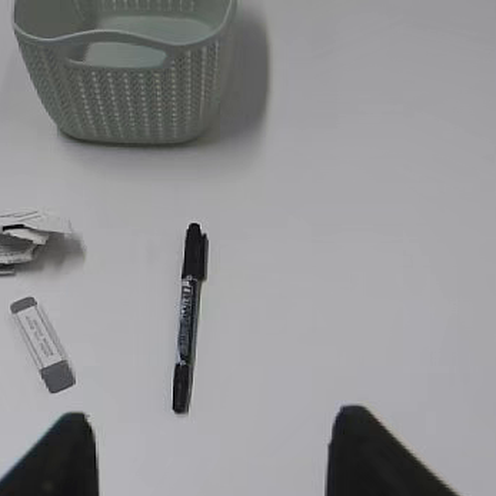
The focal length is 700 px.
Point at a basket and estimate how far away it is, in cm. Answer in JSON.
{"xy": [132, 72], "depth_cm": 45.5}
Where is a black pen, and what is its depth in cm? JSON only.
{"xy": [196, 242], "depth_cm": 44.7}
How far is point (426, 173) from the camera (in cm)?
50.0
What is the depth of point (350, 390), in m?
0.39
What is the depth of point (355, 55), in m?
0.59
